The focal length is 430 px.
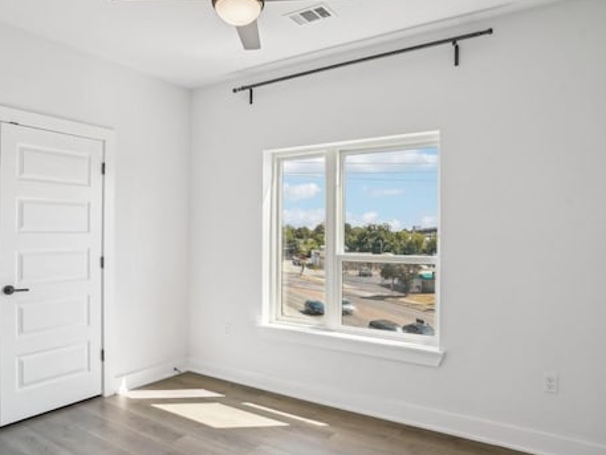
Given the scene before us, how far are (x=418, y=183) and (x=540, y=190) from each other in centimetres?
84

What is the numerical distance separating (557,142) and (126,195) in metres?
3.33

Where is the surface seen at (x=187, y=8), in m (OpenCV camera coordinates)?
(-0.74, -1.39, 2.80)

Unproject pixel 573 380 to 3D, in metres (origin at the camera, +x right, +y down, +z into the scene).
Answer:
(1.61, 0.91, 2.58)

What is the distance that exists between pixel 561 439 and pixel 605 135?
181 cm

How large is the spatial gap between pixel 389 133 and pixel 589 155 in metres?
1.27

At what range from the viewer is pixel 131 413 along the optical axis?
3274 mm

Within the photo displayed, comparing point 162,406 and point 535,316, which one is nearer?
point 535,316

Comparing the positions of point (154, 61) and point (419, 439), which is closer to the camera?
point (419, 439)

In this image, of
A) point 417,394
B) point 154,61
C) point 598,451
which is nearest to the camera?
point 598,451

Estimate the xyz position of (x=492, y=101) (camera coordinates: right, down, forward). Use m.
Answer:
(1.24, -0.82, 2.87)

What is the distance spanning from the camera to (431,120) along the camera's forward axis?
3.09m

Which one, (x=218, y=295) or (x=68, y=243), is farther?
(x=218, y=295)

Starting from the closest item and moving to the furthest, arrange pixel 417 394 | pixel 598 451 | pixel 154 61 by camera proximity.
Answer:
pixel 598 451
pixel 417 394
pixel 154 61

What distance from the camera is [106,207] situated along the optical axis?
3.65 metres

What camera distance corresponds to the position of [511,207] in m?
2.80

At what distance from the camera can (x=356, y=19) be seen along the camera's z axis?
2921 mm

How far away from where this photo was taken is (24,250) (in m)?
3.11

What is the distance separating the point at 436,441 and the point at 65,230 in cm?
311

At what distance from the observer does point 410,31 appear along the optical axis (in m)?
3.07

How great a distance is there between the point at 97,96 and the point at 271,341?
254cm

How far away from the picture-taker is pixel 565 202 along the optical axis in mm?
2636

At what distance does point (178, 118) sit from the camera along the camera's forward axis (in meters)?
4.30
